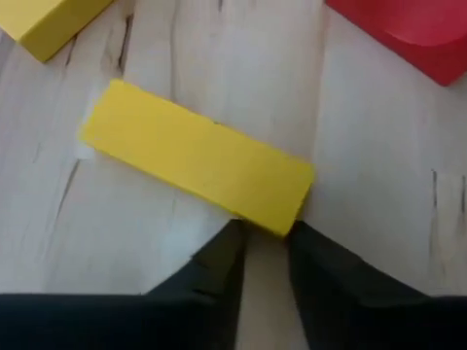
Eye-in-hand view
Q1. A stop to keep the yellow block at <18, 16> from being dragged toward the gripper should go on which side of the yellow block at <18, 16>, left or right, in the camera's view?
A: right
B: left
A1. A

Q2. If you pull the red block at <455, 43> toward the centre of the photo, on which side of it are you, left or right?
A: left
B: right
A2. A

Q3. To keep clear of the yellow block at <18, 16>, should the operator jog the gripper to the left or right, as seen in the camera image?
A: right
B: left
A3. A

